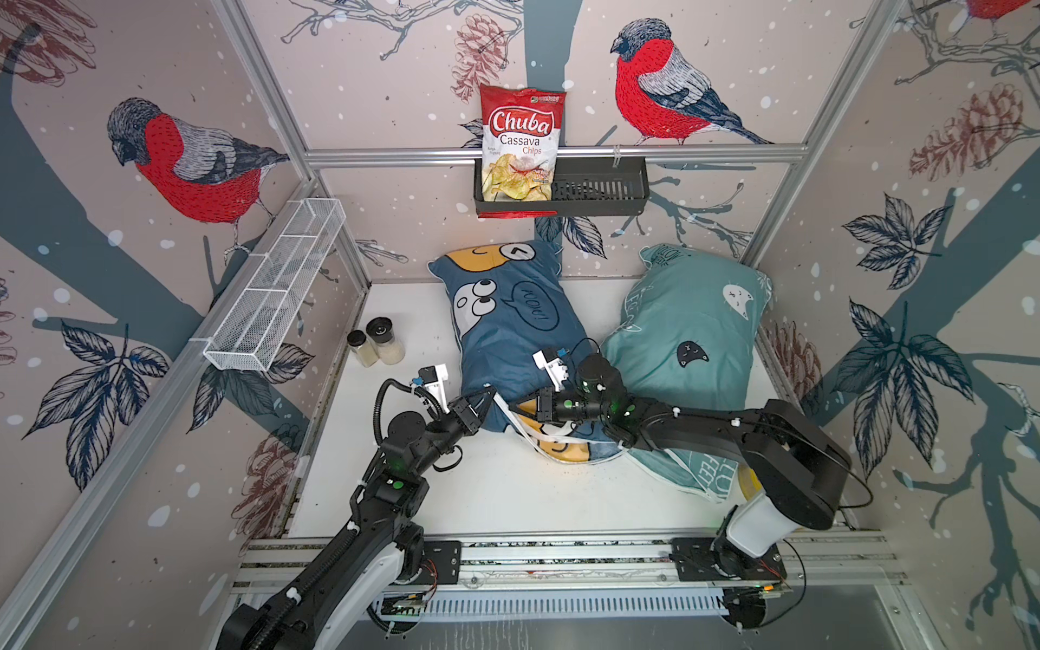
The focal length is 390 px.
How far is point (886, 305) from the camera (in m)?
0.738
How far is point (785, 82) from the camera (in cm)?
85.6
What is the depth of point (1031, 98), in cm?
52.2
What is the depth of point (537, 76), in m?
0.853
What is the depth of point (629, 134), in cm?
95.0
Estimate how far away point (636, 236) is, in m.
1.182
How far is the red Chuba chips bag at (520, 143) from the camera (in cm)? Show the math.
Real size ≈ 17.1 cm
Endpoints: (481, 143), (558, 143)
Apparent size = 558 − 481 = 77 px
Depth = focal length × real size ÷ apparent size = 390 × 17.1 ÷ 77 = 86.6 cm
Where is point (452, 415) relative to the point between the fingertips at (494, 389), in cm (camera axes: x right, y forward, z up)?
-6.7, -7.0, -3.3
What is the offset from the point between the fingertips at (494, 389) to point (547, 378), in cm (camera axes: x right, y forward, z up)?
10.4, -2.4, 2.5
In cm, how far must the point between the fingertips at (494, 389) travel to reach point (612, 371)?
24.5
